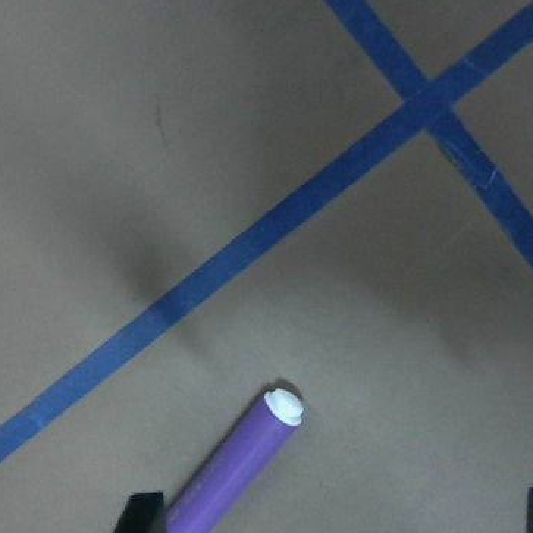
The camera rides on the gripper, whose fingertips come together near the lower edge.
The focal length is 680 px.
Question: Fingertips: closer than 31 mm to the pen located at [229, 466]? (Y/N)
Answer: N.

